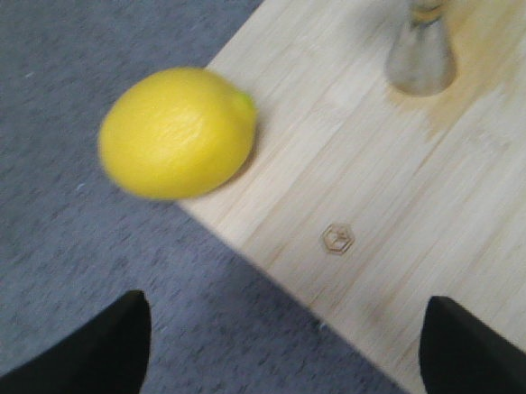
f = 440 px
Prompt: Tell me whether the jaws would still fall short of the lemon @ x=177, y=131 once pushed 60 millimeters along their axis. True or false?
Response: True.

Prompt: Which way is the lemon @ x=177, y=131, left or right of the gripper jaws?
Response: Left.

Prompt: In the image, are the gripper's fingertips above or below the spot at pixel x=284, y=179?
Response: Below.

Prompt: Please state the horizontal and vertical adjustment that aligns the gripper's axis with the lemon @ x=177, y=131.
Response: 51 millimeters to the left and 28 millimeters up.

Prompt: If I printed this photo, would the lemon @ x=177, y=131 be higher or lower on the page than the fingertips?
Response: Higher.

